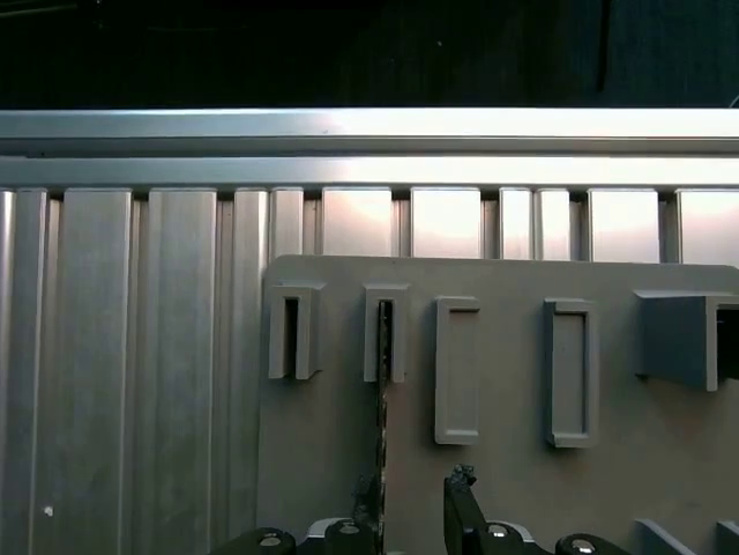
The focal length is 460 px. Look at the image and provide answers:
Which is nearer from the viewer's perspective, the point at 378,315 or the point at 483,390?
the point at 378,315

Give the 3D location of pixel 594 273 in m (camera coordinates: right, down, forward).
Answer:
(0.097, -0.004, 0.195)

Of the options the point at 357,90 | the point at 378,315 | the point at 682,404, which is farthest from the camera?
the point at 357,90

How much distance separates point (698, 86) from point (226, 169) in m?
1.194

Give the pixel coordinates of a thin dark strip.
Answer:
[381, 429]

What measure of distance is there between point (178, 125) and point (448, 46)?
0.966 meters

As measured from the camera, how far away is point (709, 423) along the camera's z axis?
0.192 metres

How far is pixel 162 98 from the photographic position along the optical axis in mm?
1015

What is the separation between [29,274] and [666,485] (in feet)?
0.955

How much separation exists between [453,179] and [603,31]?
1077mm

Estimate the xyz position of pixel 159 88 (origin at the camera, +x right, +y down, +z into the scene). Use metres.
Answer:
(-0.466, -0.437, 1.016)

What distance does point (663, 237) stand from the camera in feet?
0.673

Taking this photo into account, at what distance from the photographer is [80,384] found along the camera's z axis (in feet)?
0.655

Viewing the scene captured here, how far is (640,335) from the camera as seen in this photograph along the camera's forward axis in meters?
0.192

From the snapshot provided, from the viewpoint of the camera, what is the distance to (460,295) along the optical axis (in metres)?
0.194

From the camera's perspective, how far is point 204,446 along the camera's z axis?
19.9 centimetres

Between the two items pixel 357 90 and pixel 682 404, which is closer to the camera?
pixel 682 404

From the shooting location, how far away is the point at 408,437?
0.635 feet
